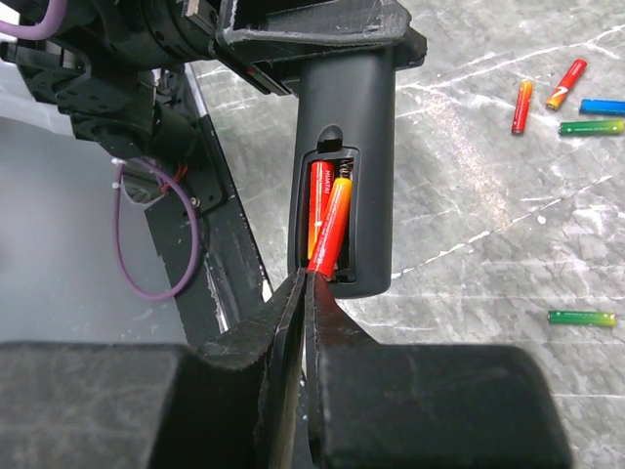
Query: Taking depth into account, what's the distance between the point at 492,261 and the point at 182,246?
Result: Just about 0.335 m.
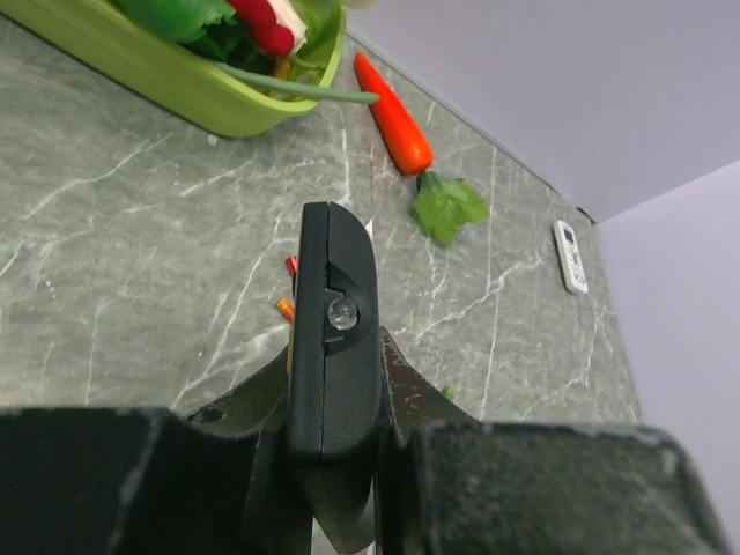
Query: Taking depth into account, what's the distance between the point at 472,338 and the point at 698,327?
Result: Just about 0.510 m.
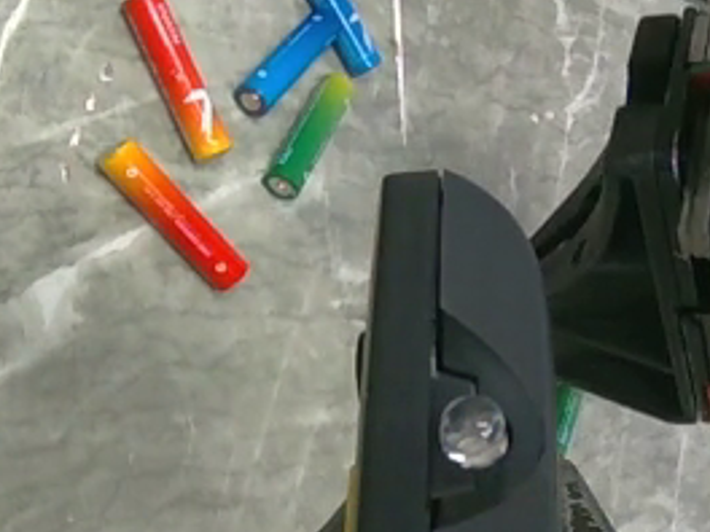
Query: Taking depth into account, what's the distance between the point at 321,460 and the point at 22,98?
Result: Just about 0.117 m.
